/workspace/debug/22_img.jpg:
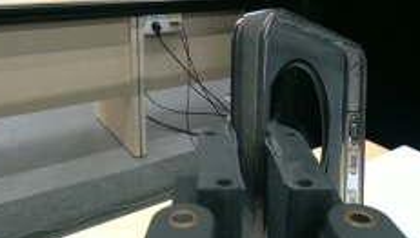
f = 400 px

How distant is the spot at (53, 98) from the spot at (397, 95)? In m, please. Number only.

1.28

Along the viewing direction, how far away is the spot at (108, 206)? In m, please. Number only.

1.58

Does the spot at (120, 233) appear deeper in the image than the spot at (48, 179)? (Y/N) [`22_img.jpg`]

N

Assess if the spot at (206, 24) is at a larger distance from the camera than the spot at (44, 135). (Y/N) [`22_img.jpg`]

N

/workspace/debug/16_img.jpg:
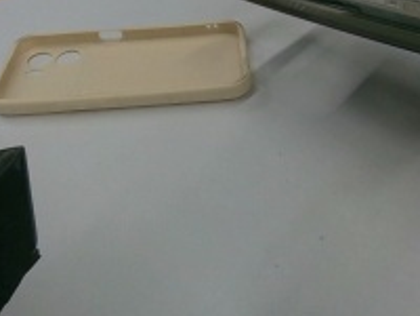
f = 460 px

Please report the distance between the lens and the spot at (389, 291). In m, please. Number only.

0.19

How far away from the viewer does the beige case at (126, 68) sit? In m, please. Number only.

0.31

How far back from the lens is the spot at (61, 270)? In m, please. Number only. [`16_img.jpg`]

0.21

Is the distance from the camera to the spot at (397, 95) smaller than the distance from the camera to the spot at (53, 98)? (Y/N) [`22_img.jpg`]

Y

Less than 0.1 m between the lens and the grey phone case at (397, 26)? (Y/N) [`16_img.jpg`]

N

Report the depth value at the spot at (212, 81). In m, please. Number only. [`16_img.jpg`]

0.30

